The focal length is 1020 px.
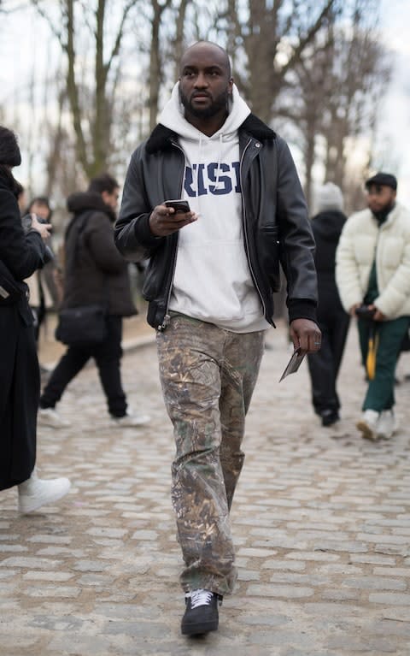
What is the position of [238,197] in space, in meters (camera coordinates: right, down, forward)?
(0.13, -0.51, 3.99)

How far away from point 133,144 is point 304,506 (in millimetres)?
28704

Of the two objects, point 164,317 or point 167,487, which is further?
point 167,487

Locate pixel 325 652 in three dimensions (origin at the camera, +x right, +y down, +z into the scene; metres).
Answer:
(0.41, 1.11, 3.49)

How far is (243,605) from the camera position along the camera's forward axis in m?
4.01

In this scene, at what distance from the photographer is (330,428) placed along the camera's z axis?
8.77 meters

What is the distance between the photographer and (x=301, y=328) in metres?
3.92

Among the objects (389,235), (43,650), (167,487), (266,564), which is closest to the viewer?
(43,650)

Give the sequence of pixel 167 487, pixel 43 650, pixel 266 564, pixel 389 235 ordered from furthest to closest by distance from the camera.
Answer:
pixel 389 235, pixel 167 487, pixel 266 564, pixel 43 650

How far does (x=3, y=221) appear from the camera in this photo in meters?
4.91

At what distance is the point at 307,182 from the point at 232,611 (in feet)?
79.4

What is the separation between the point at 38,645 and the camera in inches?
139

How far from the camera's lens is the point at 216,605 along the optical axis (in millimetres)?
3693

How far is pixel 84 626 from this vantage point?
3729mm

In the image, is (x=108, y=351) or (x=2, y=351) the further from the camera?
(x=108, y=351)

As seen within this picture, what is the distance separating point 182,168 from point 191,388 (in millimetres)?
876

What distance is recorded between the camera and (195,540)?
3.70 m

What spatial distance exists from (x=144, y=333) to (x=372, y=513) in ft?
46.9

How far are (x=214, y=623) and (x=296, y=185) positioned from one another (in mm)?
1720

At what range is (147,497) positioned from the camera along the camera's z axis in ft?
19.6

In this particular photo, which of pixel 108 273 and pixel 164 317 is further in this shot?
pixel 108 273

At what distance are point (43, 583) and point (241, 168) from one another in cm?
190

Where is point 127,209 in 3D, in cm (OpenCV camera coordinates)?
(-31, -47, 407)
